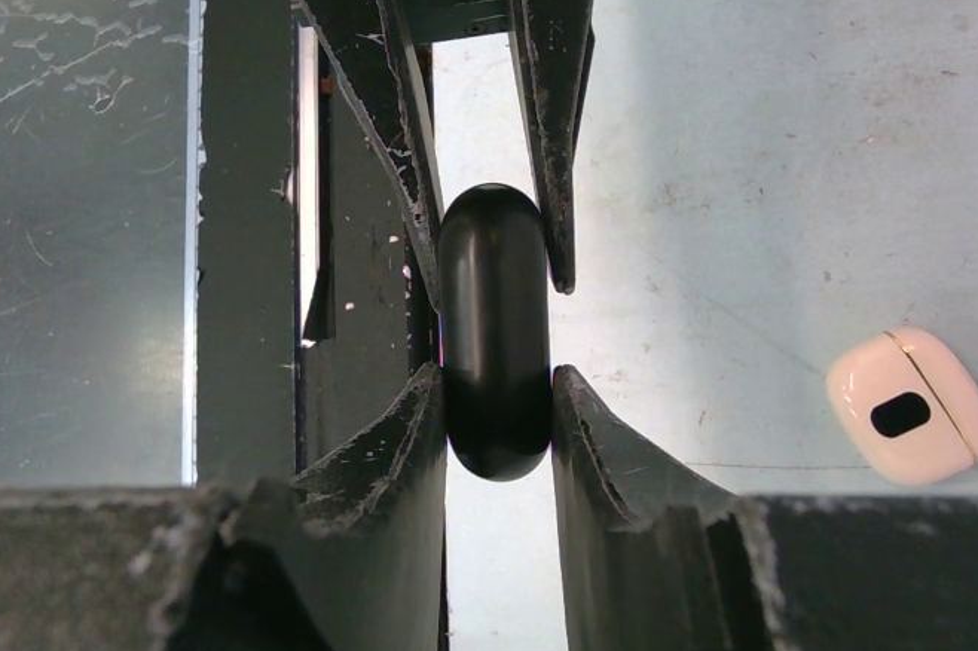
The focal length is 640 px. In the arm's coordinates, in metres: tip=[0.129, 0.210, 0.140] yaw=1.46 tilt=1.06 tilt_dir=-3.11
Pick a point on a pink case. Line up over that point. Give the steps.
Pink case: at (902, 367)
Going straight down, the gripper lands at: (500, 379)
Error right in the image ≈ 0.116 m
Error up in the image ≈ 0.005 m
Image right, in the arm's axes = (cos(yaw), sin(yaw)) = (cos(1.46), sin(1.46)) = (0.111, 0.994)
Image up, in the arm's axes = (-sin(yaw), cos(yaw)) = (-0.994, 0.111)
Move = error right * image right + error up * image up = 0.116 * (0.111, 0.994) + 0.005 * (-0.994, 0.111) = (0.008, 0.116) m
Goal = tip + move = (0.129, 0.210) + (0.008, 0.116) = (0.137, 0.326) m
Distance to move = sqrt(0.008^2 + 0.116^2) = 0.116 m
Lined up before the move (within 0.02 m)? 0.116 >= 0.02, so no
